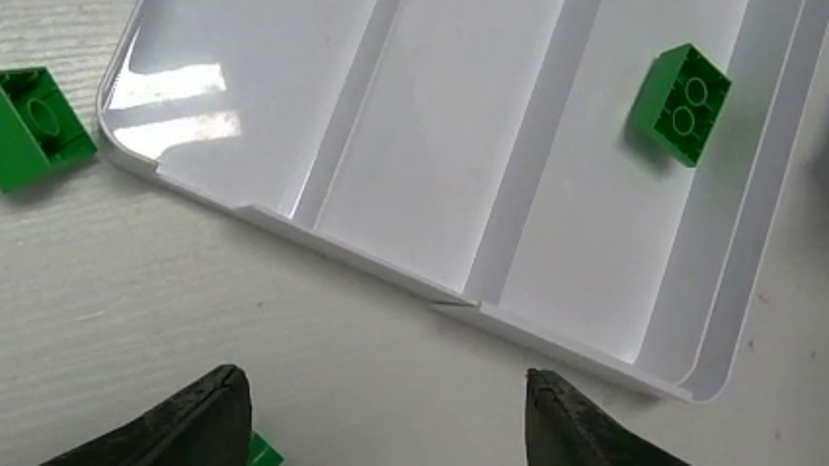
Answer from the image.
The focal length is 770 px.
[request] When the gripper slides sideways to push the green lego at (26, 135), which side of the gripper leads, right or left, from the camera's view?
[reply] left
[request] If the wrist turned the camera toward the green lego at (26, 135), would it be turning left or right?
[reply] left
